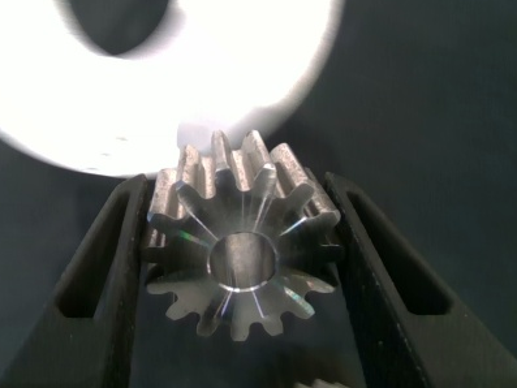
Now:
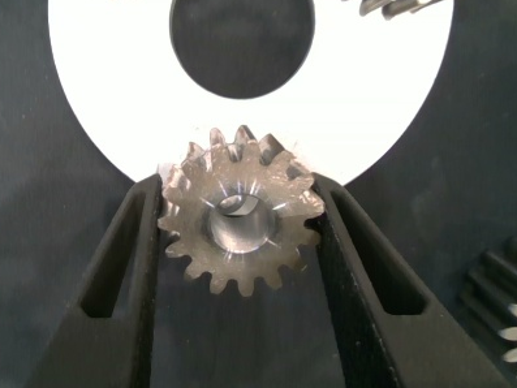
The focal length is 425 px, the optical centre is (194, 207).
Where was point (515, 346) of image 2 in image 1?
hidden
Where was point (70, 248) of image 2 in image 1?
out of view
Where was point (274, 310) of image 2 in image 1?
hidden
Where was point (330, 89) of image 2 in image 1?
[215, 46]
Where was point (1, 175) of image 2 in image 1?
out of view
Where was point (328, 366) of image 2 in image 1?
hidden
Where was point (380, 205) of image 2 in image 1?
hidden
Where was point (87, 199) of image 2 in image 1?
out of view
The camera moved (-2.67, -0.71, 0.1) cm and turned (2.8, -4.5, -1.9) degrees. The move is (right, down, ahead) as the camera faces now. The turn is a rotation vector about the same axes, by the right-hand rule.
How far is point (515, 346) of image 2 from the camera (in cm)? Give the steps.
In image 1: hidden, so can't triangulate
Depth by eye ≈ 15.2 cm
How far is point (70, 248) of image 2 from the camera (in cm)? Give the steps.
In image 1: out of view, so can't triangulate
Depth by eye ≈ 18.3 cm
